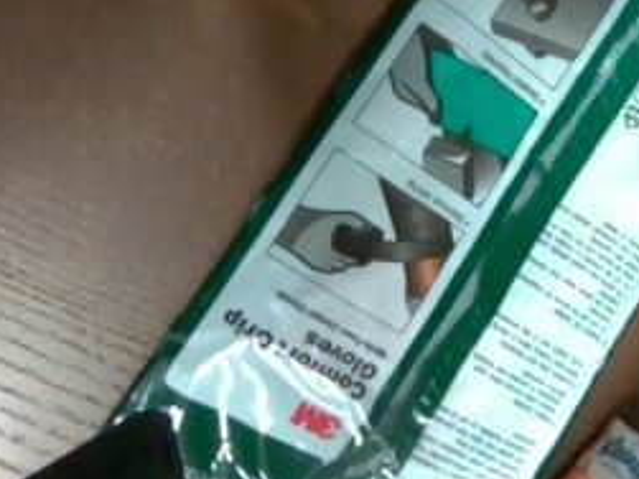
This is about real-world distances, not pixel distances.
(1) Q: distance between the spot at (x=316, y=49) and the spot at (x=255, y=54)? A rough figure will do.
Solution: Roughly 2 centimetres in a straight line.
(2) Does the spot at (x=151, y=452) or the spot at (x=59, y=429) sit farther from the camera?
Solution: It would be the spot at (x=59, y=429).
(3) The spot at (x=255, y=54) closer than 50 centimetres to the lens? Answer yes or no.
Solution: Yes.
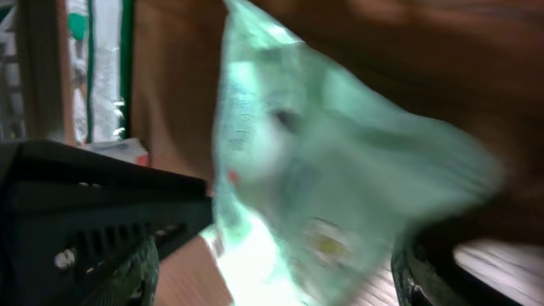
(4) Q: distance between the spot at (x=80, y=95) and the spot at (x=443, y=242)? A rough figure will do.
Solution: Roughly 33 centimetres in a straight line.
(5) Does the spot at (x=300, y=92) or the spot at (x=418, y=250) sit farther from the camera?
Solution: It would be the spot at (x=300, y=92).
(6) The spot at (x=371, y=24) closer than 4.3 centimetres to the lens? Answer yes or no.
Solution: No.
